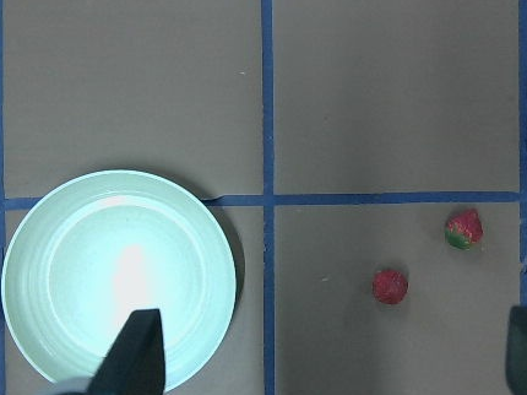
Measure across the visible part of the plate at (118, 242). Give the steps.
True size ≈ 19.3 cm
Opposite edges: (3, 268), (234, 288)
Size in the image = √((234 − 3)² + (288 − 268)²) = 232 px
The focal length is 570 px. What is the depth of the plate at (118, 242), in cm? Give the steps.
Distance from the camera = focal length × true size ÷ size in the image = 570 × 19.3 ÷ 232 = 47.4 cm
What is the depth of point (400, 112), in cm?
52.0
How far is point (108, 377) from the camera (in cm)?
11.2
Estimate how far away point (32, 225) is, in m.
0.484
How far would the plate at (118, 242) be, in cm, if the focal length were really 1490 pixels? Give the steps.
Distance from the camera = focal length × true size ÷ size in the image = 1490 × 19.3 ÷ 232 = 124.0 cm
